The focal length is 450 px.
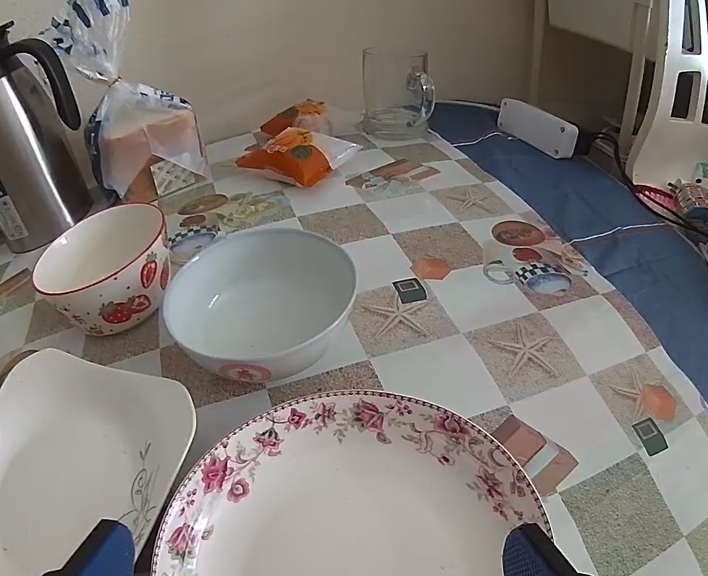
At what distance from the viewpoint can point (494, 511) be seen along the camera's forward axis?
18.8cm

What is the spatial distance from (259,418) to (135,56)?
1.732ft

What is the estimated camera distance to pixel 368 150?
0.53 m

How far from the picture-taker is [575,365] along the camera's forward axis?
27.1 centimetres

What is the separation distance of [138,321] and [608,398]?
337mm

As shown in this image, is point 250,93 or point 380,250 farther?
point 250,93

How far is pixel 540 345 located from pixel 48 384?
33.9 centimetres

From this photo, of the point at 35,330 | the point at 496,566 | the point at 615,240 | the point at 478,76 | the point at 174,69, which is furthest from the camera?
the point at 478,76

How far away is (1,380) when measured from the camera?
0.28 meters

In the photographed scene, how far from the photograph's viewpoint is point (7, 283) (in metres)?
0.38

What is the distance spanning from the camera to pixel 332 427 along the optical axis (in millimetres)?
224

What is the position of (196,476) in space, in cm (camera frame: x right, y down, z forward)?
(-7.6, 8.8, 18.9)

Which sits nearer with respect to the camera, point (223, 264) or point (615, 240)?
point (223, 264)

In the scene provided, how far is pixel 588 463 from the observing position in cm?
21.8

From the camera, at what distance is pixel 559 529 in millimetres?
189

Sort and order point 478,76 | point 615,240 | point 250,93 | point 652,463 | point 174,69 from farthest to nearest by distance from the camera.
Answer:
point 478,76
point 250,93
point 174,69
point 615,240
point 652,463

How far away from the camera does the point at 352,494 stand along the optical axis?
205mm

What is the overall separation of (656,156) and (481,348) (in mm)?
421

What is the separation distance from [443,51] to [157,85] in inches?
16.39

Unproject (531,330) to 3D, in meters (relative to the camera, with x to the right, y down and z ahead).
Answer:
(0.125, 0.025, 0.296)

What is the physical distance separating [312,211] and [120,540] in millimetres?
366

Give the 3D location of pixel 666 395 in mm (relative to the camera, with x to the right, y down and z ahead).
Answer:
(222, 59, 251)

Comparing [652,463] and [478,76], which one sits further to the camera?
[478,76]
